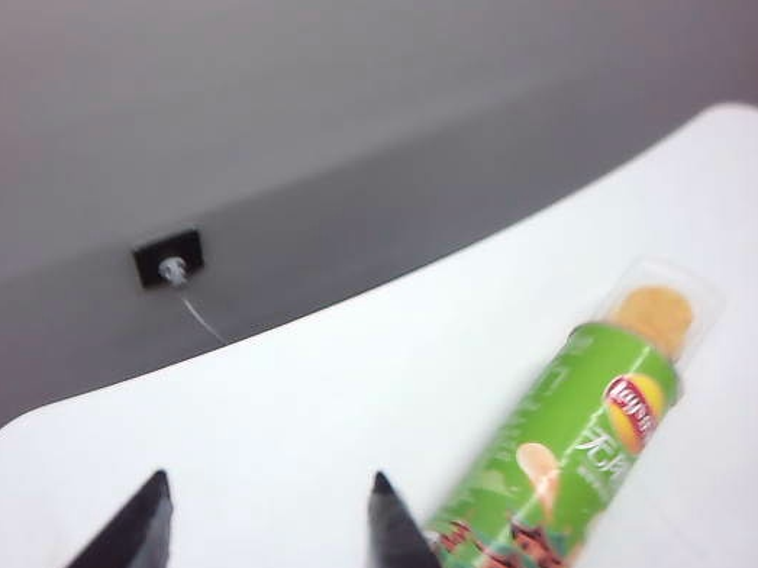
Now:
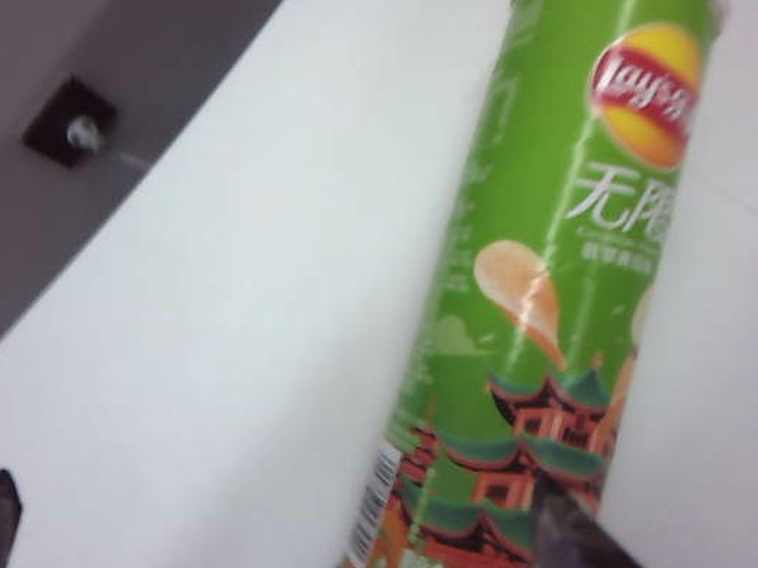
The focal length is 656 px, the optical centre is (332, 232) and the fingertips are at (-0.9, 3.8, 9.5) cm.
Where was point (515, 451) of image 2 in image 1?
[510, 554]
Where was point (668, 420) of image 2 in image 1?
out of view
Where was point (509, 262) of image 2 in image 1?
[538, 456]
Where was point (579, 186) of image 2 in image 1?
[587, 435]
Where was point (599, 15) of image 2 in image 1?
[621, 358]
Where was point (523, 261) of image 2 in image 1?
[547, 459]
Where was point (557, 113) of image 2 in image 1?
[586, 395]
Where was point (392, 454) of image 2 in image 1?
[431, 535]
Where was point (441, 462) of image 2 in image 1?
[467, 543]
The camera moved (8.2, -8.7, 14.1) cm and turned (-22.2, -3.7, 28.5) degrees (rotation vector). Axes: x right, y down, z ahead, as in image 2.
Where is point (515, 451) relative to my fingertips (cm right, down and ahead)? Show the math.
Same point in image 1: (510, 554)
Lens distortion: small
With the camera's turn undone = (510, 554) rotated by (22.2, 3.7, -28.5) degrees = (606, 167)
Disparity in y = 167 - 451 = -284 px
Pixels from centre = 167 - 232 = -65 px
Depth = (focal length · move down - pixels from centre · move ahead) / disparity = (656 · (-8.7) - (-65) · 14.1) / (-284) = (-5707.2 - (-916.5)) / (-284) = -4790.7 / (-284) = 16.9 cm
Right of the camera = (x - centre x) · depth / focal length = (515 - 332) · 16.9 / 656 = 4.7 cm
Down from the camera = (y - centre y) · depth / focal length = (451 - 232) · 16.9 / 656 = 5.6 cm
From the fingertips = (right, down, depth) - fingertips = (4.7, 5.6, 16.9) - (-0.9, 3.8, 9.5) = (5.6, 1.8, 7.4) cm
Between the fingers? no
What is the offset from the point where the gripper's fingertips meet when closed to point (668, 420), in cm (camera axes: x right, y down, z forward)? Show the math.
Same point in image 1: out of view, so can't triangulate
Estimated depth ≈ 22.0 cm
Right of the camera = (x - centre x) · depth / focal length = (668 - 332) · 22.0 / 656 = 11.3 cm
Down from the camera = (y - centre y) · depth / focal length = (420 - 232) · 22.0 / 656 = 6.3 cm
From the fingertips = (right, down, depth) - fingertips = (11.3, 6.3, 22.0) - (-0.9, 3.8, 9.5) = (12.2, 2.5, 12.5) cm
Between the fingers? no
